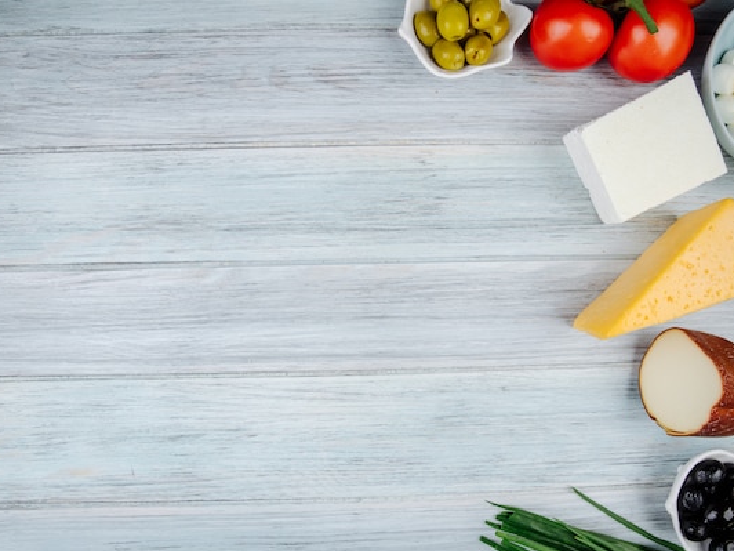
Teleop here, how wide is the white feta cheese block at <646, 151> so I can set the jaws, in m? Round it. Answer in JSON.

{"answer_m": 0.11}

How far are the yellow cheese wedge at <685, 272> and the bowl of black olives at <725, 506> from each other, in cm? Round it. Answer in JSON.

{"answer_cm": 18}

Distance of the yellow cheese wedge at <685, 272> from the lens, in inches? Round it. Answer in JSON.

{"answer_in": 32}

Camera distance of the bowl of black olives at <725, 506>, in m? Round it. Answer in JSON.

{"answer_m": 0.83}

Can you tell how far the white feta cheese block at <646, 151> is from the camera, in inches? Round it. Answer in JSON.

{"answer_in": 33}

